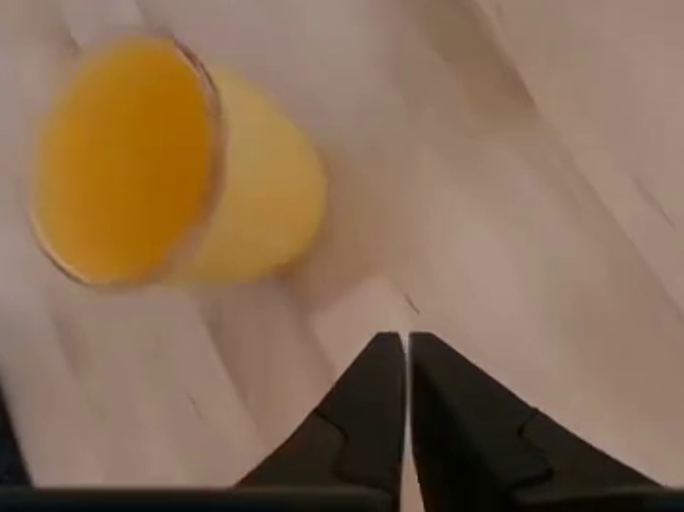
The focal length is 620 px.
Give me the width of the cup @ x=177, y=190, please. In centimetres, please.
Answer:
7.6 centimetres.
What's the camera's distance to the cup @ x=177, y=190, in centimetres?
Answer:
23.7 centimetres.
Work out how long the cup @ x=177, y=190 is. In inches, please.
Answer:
4.3 inches.
